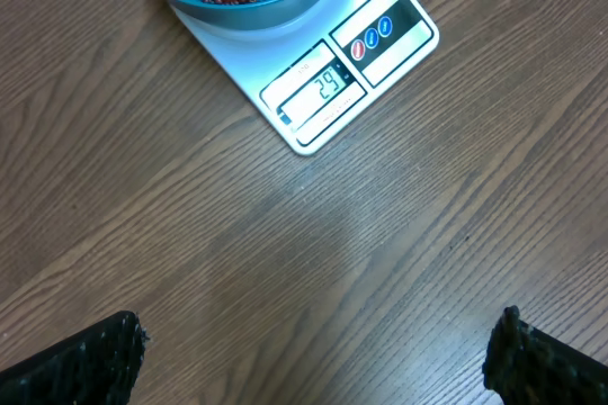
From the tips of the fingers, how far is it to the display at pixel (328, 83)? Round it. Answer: 23cm
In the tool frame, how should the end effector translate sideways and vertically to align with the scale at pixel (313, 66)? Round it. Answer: left: 1cm, then up: 4cm
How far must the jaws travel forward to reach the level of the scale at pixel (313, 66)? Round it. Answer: 23cm
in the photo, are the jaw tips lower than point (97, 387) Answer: no
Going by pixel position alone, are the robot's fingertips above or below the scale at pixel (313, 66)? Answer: below
